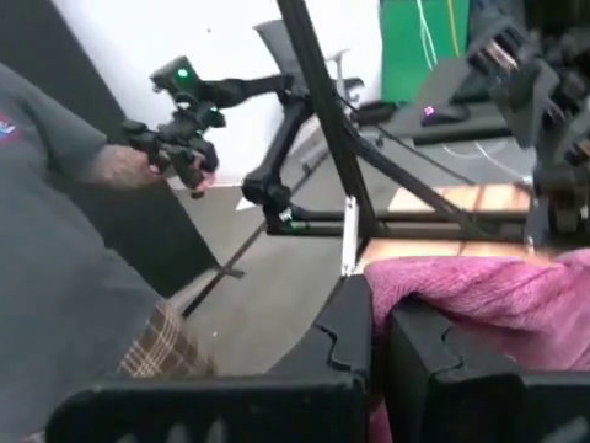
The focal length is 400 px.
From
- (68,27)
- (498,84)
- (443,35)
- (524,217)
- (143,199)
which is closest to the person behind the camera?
(498,84)

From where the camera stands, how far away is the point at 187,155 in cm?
80.4

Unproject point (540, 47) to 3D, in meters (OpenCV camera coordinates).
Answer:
(0.247, -0.176, 0.373)

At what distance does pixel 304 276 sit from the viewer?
246.3 centimetres

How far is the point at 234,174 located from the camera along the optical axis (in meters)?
4.022

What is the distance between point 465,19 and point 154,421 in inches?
150.70

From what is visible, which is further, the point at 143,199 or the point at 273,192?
the point at 143,199

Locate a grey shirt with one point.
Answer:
(37, 246)

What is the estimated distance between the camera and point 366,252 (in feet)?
2.691

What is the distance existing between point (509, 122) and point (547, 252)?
1.220 ft

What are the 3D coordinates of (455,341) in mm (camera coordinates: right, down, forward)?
(27, 20, 64)

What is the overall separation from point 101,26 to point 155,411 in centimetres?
310.2

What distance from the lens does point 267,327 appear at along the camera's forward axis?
7.210ft

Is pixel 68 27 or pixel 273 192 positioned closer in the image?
pixel 273 192

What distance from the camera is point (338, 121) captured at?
2.316ft

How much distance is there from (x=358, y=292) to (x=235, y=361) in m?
2.136

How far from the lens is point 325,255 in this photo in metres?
2.564

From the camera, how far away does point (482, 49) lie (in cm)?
35.5
